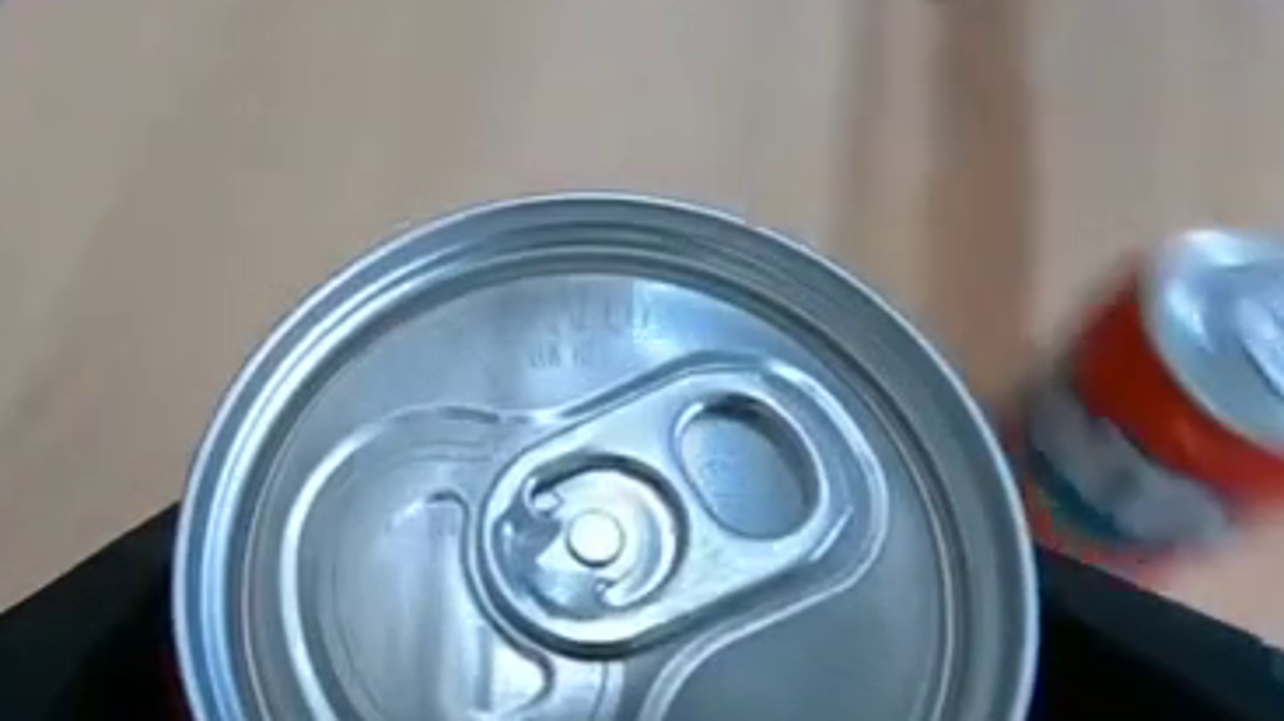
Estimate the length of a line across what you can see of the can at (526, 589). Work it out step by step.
Physical size ≈ 5.6 cm
Opposite edges: (176, 589), (1033, 589)
Apparent size = 1033 − 176 = 857 px
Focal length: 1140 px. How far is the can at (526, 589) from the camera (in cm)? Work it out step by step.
Depth = focal length × physical size ÷ apparent size = 1140 × 5.6 ÷ 857 = 7.4 cm
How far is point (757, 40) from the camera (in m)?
0.256
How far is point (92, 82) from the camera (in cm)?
25.1
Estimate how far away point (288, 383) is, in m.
0.078
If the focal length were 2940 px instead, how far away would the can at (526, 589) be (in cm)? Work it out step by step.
Depth = focal length × physical size ÷ apparent size = 2940 × 5.6 ÷ 857 = 19.2 cm
